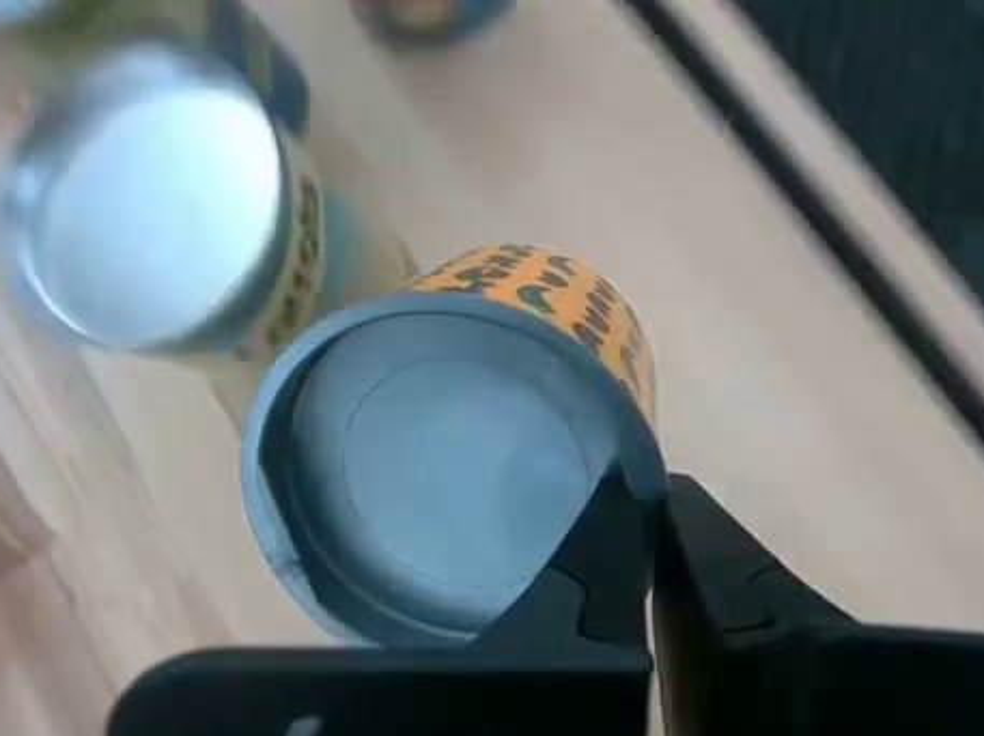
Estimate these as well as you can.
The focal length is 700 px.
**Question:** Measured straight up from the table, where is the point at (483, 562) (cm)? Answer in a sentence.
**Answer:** Its height is 11.0 cm.

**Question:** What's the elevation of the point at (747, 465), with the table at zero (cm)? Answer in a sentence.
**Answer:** It's 0.0 cm up.

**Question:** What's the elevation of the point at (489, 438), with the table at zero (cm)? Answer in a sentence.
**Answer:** Its height is 11.7 cm.

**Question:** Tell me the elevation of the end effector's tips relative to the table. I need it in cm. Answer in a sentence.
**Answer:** The tips are 11.3 cm up.

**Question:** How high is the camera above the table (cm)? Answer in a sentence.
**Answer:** The camera is at 22.4 cm.

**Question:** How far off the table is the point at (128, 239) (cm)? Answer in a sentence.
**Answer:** Its height is 9.5 cm.

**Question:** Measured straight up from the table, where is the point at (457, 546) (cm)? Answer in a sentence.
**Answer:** It's 11.1 cm up.

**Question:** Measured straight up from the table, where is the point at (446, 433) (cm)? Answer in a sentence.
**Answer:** It's 11.7 cm up.

